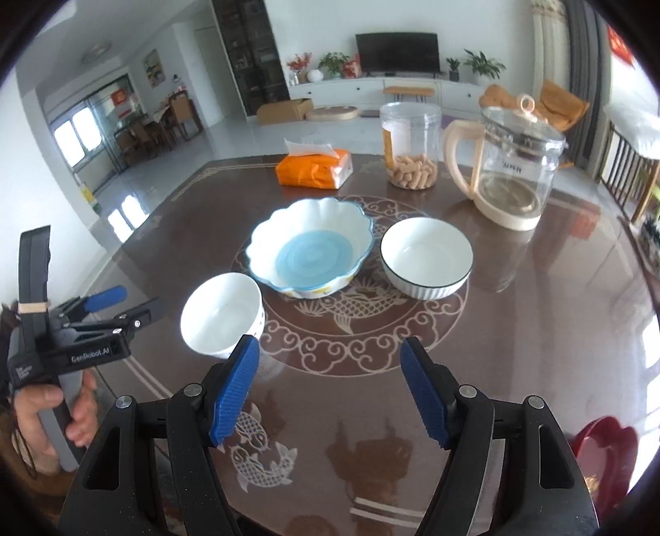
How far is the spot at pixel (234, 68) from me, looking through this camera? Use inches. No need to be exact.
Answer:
98 in.
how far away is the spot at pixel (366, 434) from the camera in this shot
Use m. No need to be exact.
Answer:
0.22 m.
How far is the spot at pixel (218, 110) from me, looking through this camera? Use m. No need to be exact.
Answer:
3.63 m.
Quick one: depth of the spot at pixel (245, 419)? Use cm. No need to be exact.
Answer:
25 cm.
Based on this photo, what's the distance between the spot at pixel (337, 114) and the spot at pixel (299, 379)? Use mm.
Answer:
2689 mm.
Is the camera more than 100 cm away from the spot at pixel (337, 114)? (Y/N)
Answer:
Y.
